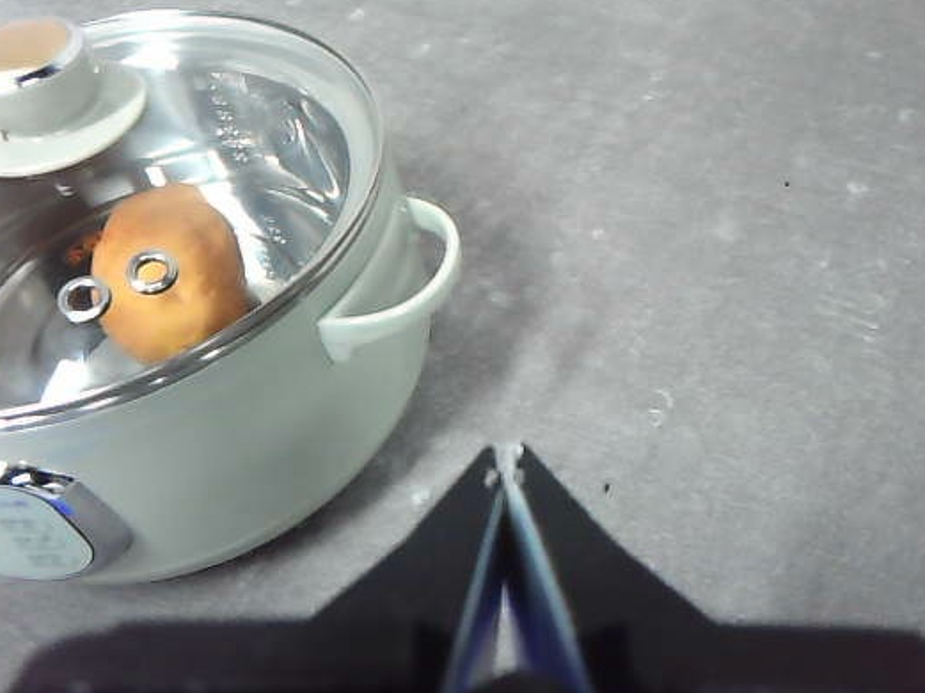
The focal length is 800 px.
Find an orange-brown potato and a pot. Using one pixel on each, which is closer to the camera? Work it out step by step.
Orange-brown potato: at (190, 290), depth ≈ 33.4 cm
Pot: at (224, 439), depth ≈ 28.4 cm
Comparison: 28.4 < 33.4
Closer: pot
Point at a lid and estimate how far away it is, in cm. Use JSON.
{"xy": [190, 155], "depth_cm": 41.1}
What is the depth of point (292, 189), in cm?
41.0
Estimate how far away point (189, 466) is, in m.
0.283
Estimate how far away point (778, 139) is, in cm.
52.0
